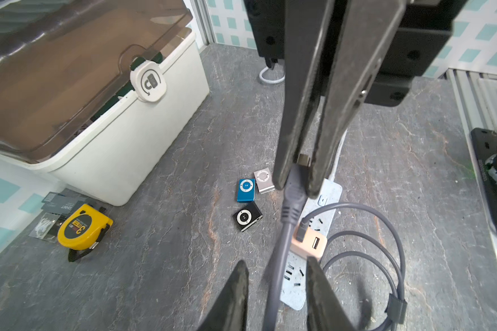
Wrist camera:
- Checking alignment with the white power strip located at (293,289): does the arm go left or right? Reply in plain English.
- Right for the white power strip located at (293,289).
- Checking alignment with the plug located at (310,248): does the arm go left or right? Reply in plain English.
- Right for the plug located at (310,248).
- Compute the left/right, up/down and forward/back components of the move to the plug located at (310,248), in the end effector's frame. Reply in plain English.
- In gripper coordinates, the offset from the fingertips to the plug located at (310,248) is 1.6 inches right, 3.5 inches down and 3.5 inches forward.
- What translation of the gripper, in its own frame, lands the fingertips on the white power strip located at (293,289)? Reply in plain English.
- It's 0.9 inches right, 5.7 inches down and 3.2 inches forward.
